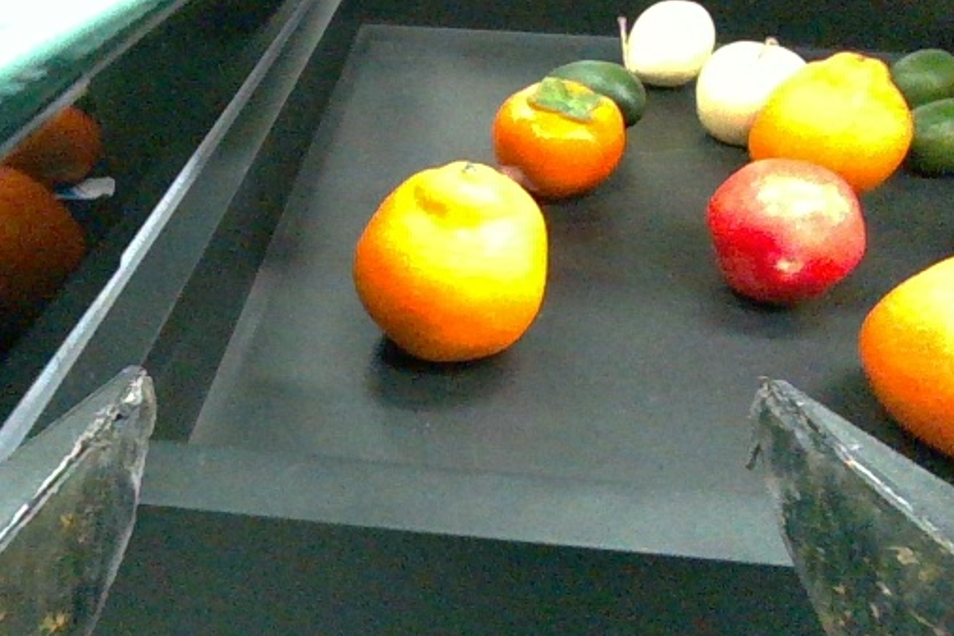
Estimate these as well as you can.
Question: Test: the red fruit width greater than 0.1 metres? Answer yes or no.
Answer: no

Question: Okay, the red fruit versus the persimmon: which one's closer to the camera?
Answer: the red fruit

